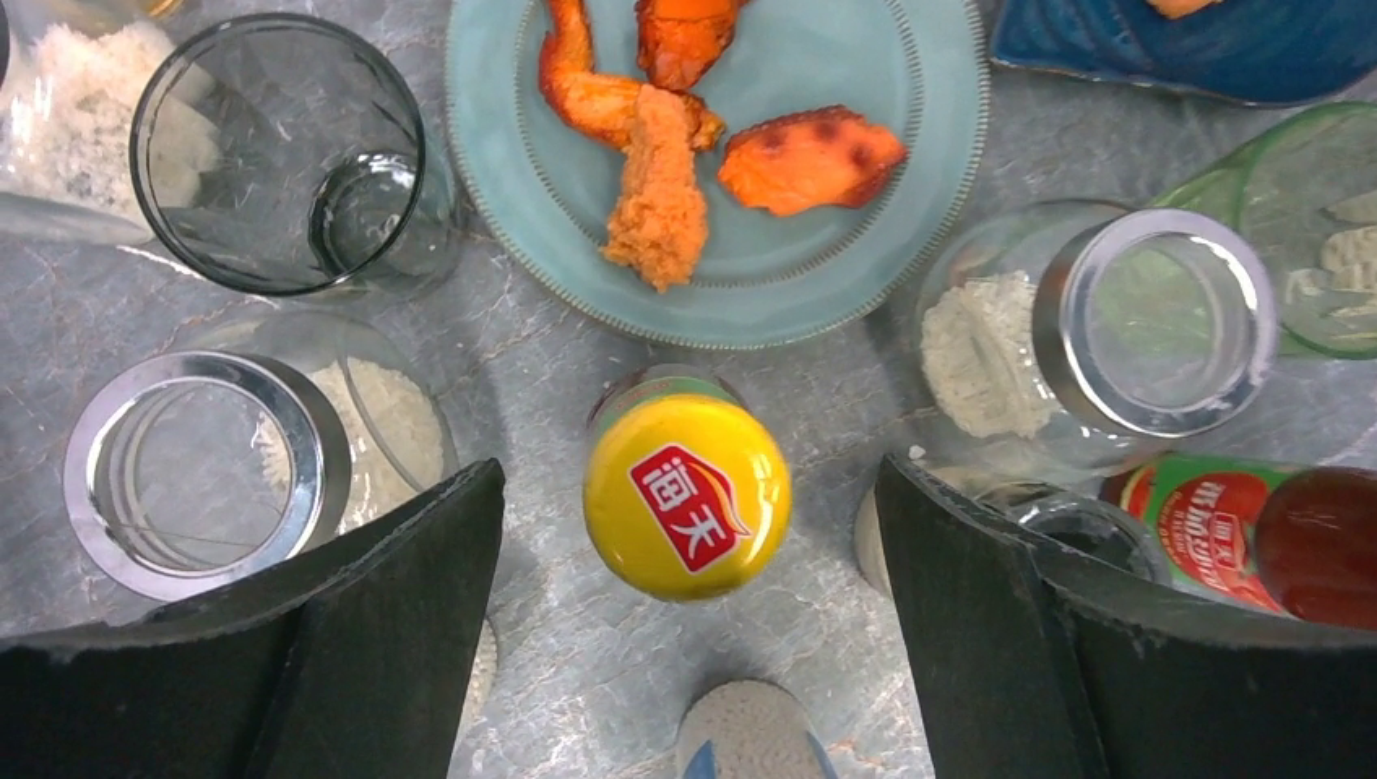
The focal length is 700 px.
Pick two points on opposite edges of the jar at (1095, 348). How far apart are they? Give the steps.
True size: about 9.1 cm
Opposite edges: (1095, 202), (1095, 474)
Apparent size = 474 - 202 = 272 px
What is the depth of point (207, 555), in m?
0.185
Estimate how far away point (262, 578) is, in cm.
8.8
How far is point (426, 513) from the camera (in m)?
0.111
